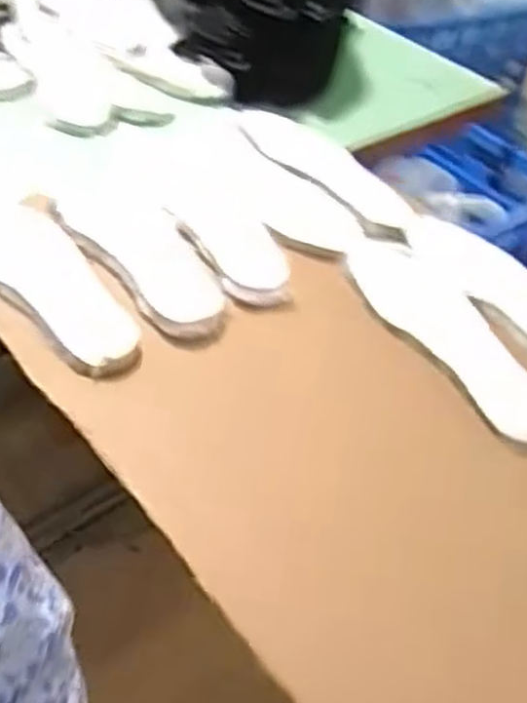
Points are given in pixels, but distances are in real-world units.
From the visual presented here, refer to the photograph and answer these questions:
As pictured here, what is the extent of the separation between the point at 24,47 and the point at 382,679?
0.894m

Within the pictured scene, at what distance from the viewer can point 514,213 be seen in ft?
4.934

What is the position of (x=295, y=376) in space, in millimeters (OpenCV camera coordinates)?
(32, 23, 740)

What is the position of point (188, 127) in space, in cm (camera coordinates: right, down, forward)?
(-9.6, -29.0, 96.9)

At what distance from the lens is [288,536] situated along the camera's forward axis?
67.9cm

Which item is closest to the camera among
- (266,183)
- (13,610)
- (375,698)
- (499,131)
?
(13,610)

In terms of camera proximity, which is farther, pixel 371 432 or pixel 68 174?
pixel 68 174

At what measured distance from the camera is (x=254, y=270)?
0.758m

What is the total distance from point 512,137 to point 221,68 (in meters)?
1.048

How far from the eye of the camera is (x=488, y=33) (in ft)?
5.896

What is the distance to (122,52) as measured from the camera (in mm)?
1038

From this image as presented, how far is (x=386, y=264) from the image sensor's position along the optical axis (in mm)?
796

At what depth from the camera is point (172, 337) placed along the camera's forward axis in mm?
704

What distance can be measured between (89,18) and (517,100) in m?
1.384

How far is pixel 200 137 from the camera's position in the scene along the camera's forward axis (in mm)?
948

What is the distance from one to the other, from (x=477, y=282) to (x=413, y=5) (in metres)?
1.142

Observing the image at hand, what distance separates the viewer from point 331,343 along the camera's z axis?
2.432ft

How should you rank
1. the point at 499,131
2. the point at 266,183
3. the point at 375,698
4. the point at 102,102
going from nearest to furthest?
1. the point at 375,698
2. the point at 266,183
3. the point at 102,102
4. the point at 499,131

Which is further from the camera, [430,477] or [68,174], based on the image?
[68,174]

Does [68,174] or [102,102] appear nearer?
[68,174]

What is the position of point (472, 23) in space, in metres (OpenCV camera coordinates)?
(0.492, -0.768, 1.750)

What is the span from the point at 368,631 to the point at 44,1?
2.992 ft

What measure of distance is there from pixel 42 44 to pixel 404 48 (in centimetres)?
56.3
